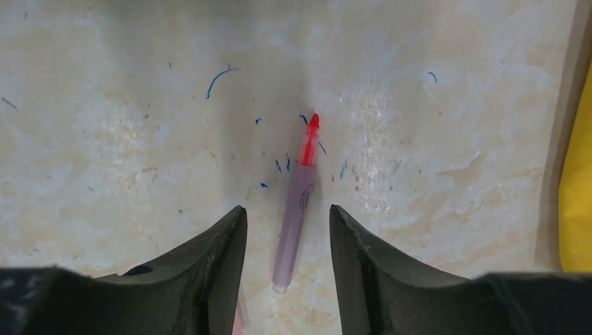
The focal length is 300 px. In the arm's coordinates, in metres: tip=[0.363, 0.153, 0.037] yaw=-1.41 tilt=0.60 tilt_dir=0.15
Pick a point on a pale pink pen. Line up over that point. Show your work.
Pale pink pen: pixel (301, 188)
Where the gripper would land: (288, 201)
Gap right in the image ≈ 0.007 m
Gap up in the image ≈ 0.009 m
Image right, in the arm's axes = (cos(yaw), sin(yaw)) = (cos(-1.41), sin(-1.41)) = (0.160, -0.987)
Image up, in the arm's axes = (-sin(yaw), cos(yaw)) = (0.987, 0.160)
Move = gap right * image right + gap up * image up = 0.007 * (0.160, -0.987) + 0.009 * (0.987, 0.160) = (0.010, -0.005) m
Target = tip + move = (0.363, 0.153) + (0.010, -0.005) = (0.373, 0.148) m
Length of the move = sqrt(0.010^2 + (-0.005)^2) = 0.011 m
Lined up to begin with (within 0.02 m)? 0.011 < 0.02, so yes
